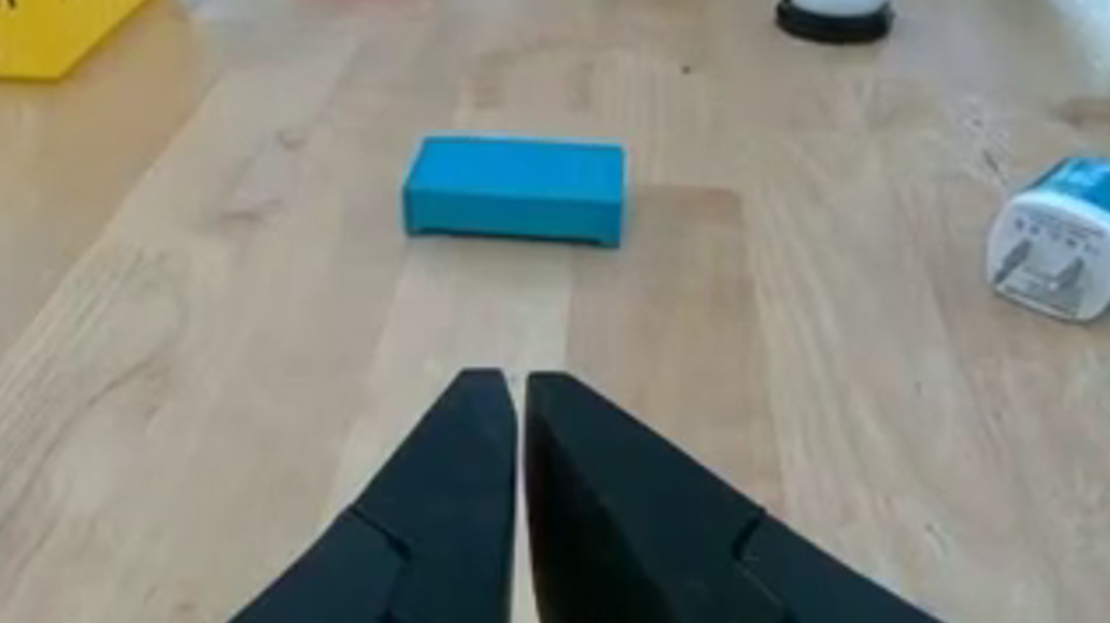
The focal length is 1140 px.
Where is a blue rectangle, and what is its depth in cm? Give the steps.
Pixel: (523, 187)
Edges: (408, 182), (621, 194)
Span in pixels = sqrt((621 - 408)^2 + (194 - 182)^2) = 213 px
True span ≈ 6.0 cm
Depth = focal length * true span / span in pixels = 1140 * 6.0 / 213 = 32.1 cm
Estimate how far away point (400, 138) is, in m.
0.385
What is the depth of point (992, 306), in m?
0.289
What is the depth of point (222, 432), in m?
0.260
